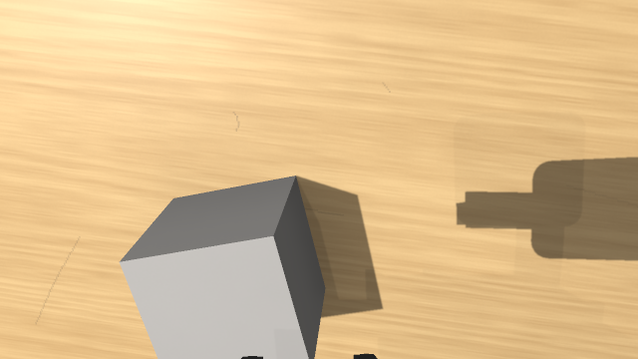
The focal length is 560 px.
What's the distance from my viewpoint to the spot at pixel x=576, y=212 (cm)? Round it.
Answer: 22
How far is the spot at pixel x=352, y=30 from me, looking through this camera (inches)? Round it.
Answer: 8
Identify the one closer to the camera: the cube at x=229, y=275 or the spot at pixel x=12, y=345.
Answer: cube at x=229, y=275
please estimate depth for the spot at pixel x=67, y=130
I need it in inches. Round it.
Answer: 9
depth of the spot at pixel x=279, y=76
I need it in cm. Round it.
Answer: 21
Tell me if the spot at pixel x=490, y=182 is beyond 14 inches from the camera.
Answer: no
